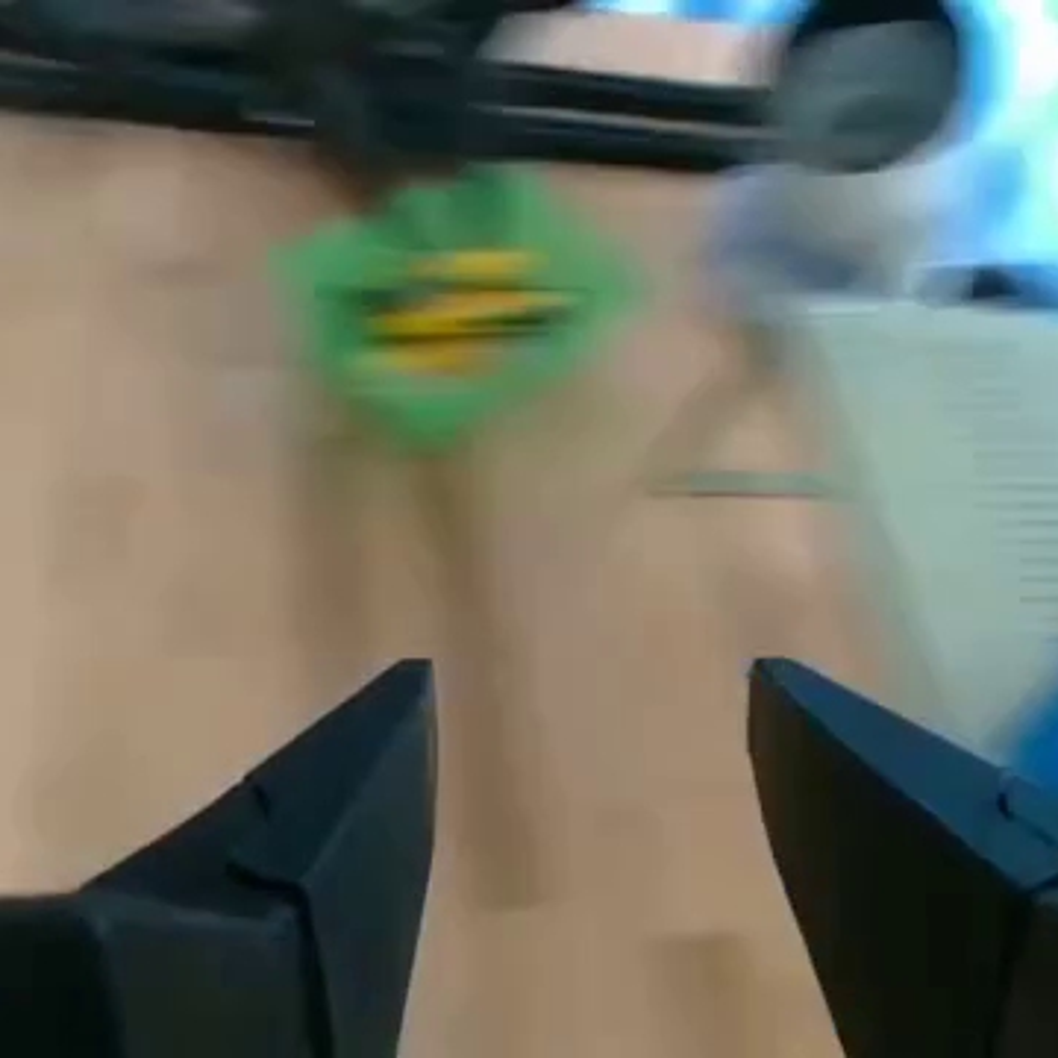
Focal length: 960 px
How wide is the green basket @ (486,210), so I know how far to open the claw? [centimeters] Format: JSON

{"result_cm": 16.0}

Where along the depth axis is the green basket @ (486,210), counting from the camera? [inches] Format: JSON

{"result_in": 20.8}

